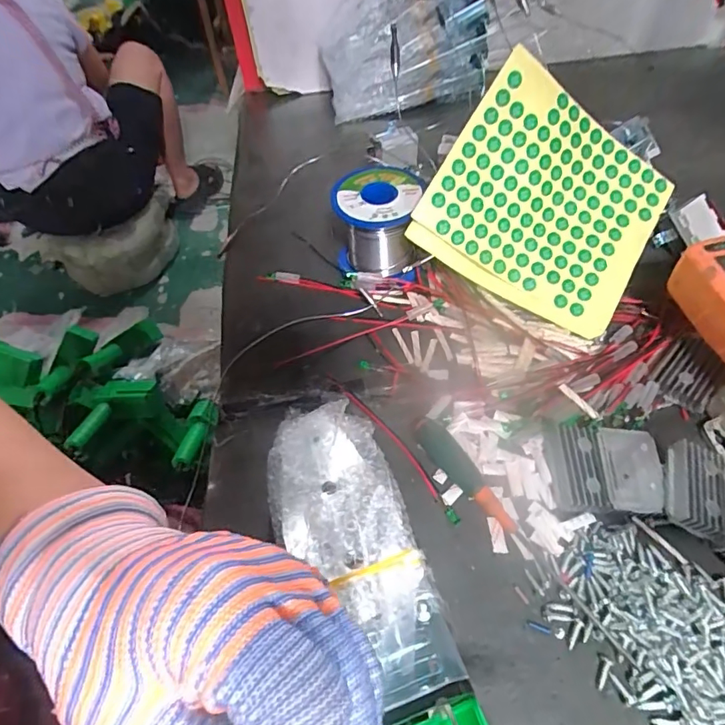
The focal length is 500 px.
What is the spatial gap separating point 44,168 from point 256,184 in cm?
121.2

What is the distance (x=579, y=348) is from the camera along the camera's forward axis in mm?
334

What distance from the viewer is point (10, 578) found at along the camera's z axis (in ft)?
0.528

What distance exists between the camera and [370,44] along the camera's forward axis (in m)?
0.483

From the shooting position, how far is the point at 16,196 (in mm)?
1400

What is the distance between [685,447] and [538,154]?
20.2 cm

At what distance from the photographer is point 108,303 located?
5.162 ft

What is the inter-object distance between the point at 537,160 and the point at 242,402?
25.2 cm

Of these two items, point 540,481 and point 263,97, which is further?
point 263,97

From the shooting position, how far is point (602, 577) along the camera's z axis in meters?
0.251

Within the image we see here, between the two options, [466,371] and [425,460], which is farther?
[466,371]

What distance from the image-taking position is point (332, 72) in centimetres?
50.3

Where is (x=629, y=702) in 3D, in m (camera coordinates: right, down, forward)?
(0.118, 0.151, 0.222)

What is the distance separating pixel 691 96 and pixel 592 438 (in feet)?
1.530

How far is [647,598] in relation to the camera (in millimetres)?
242

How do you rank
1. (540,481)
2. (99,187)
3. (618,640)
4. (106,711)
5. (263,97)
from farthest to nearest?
(99,187), (263,97), (540,481), (618,640), (106,711)

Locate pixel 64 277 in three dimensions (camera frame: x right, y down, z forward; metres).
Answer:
(-0.992, -0.283, 1.671)

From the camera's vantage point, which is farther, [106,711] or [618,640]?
[618,640]

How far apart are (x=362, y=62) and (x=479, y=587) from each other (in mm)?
480

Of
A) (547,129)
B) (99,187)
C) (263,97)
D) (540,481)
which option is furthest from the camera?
(99,187)

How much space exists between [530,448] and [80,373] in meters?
0.915

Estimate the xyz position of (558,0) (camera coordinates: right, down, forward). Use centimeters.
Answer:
(20.0, -37.0, 51.2)

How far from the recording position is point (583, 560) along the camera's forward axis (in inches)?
10.08
